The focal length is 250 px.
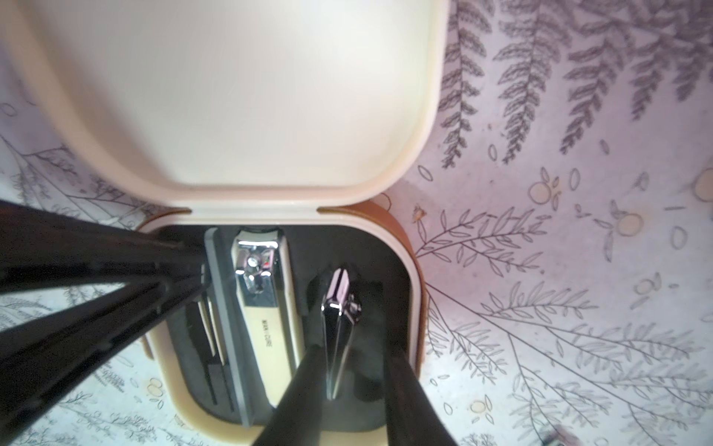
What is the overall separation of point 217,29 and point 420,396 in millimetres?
106

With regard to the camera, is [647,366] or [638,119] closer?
[638,119]

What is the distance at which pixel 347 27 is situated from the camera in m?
0.067

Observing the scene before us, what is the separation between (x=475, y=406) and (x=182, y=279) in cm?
14.1

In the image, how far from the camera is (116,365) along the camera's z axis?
137mm

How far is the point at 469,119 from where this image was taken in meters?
0.083

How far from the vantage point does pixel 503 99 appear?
80mm

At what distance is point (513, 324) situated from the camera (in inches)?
4.17

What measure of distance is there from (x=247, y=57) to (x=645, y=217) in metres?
0.139

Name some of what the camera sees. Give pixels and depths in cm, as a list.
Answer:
- small clipper [336, 308]: 8.6 cm
- cream case [240, 96]: 7.0 cm

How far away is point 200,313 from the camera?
99 millimetres

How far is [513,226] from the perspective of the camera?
0.304 ft

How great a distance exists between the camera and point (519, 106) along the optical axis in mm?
80

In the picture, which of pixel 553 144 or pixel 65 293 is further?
pixel 65 293

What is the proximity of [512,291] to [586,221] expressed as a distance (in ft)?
0.115

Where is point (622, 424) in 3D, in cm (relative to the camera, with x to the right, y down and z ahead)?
(12.8, 9.0, 11.8)

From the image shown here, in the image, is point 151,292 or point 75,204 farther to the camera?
point 75,204

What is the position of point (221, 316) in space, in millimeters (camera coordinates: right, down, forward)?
(-51, 36, 98)
